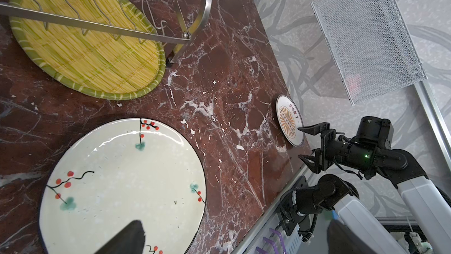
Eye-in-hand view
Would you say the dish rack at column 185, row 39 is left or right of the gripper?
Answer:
Left.
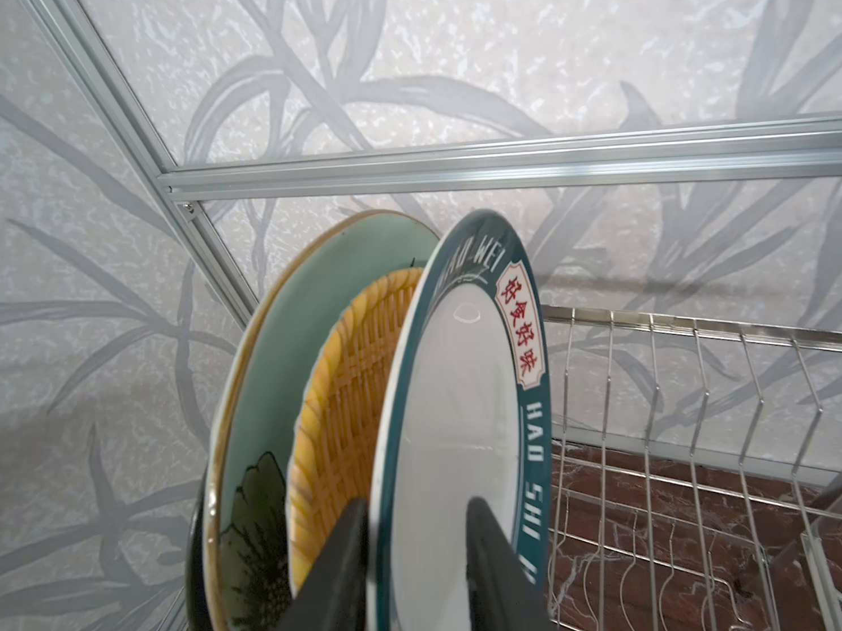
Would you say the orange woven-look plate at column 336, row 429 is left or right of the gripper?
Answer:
Left.
